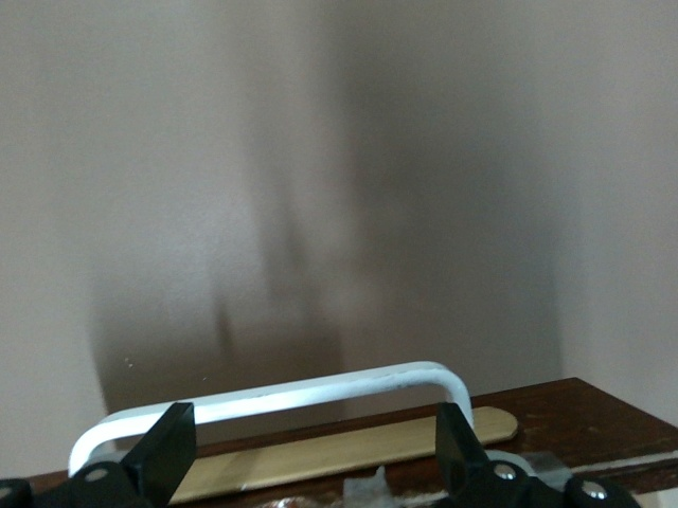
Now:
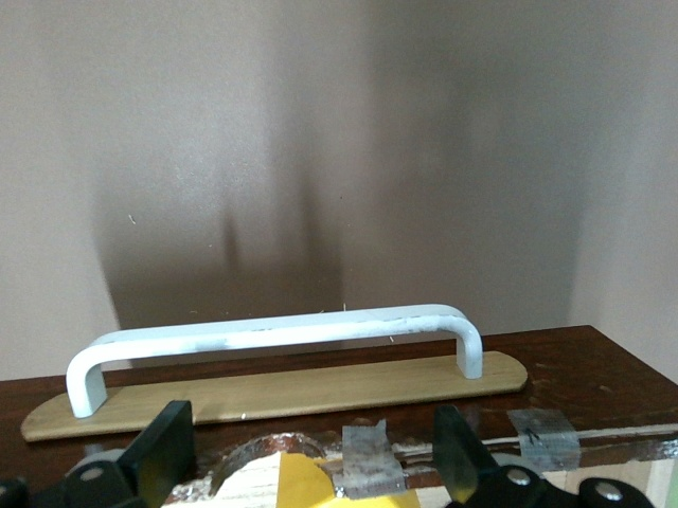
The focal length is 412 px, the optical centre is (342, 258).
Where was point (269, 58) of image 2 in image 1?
[247, 210]
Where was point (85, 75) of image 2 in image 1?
[86, 242]
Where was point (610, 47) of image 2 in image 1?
[539, 167]
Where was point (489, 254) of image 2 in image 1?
[472, 357]
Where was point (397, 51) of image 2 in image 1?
[358, 191]
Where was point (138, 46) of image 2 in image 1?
[133, 213]
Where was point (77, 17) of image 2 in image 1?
[82, 197]
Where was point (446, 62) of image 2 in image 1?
[402, 195]
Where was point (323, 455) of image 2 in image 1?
out of view
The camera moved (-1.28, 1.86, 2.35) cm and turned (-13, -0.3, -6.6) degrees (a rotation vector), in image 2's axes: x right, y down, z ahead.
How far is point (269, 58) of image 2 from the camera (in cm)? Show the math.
Match in image 1: (247, 210)
Lens distortion: small
Without the rotation = (247, 210) rotated by (13, 0.3, 6.6) degrees = (256, 100)
Shift in y = 100 - 58 = 42 px
Pixels from centre = 100 - 258 = -158 px
Depth = (focal length * move down - pixels from centre * move ahead) / shift = (412 * 1.86 - (-158) * 2.35) / 42 = (766.32 - (-371.3)) / 42 = 1137.62 / 42 = 27.1 cm
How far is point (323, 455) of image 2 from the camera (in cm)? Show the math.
Match in image 1: out of view, so can't triangulate
Depth by eye ≈ 14.4 cm
